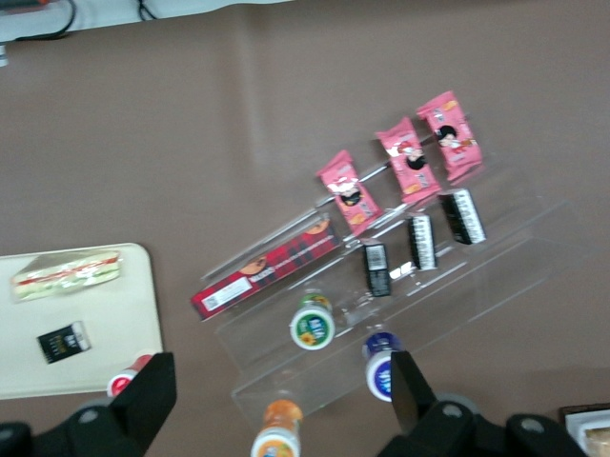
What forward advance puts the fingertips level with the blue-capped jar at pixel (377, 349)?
275 mm
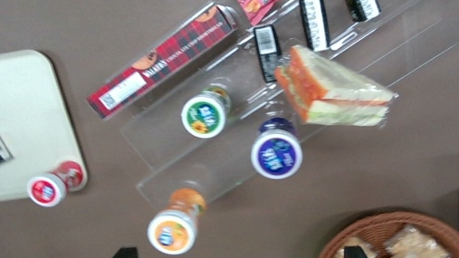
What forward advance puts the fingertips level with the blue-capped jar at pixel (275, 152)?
234 mm
